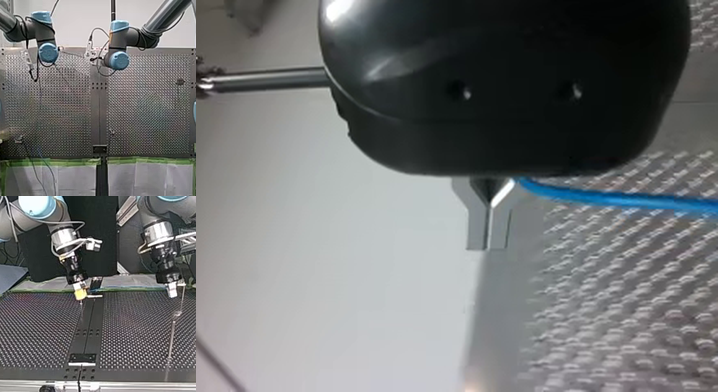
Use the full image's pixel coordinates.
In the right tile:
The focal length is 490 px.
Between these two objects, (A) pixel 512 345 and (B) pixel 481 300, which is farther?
(B) pixel 481 300

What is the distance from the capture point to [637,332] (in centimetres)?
36.9

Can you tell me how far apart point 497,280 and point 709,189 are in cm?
19.2

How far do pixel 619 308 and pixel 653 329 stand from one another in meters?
0.028

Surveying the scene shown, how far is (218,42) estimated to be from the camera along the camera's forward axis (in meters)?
2.110

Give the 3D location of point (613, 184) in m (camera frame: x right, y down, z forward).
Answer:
(0.139, -0.011, 0.446)

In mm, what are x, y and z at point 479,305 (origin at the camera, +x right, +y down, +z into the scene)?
(19, 92, 419)

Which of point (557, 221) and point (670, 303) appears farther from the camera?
point (557, 221)

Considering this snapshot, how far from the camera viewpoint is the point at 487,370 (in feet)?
1.266

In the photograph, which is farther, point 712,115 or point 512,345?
point 712,115

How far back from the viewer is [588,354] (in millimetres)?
371

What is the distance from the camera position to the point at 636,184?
0.438m

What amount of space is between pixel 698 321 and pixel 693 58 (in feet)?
0.887

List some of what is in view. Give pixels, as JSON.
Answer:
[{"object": "blue cable", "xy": [655, 200]}]

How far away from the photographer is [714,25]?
20.20 inches

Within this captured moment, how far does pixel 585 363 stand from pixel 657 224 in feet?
0.428

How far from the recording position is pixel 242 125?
5.088 feet

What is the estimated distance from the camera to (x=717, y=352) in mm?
347
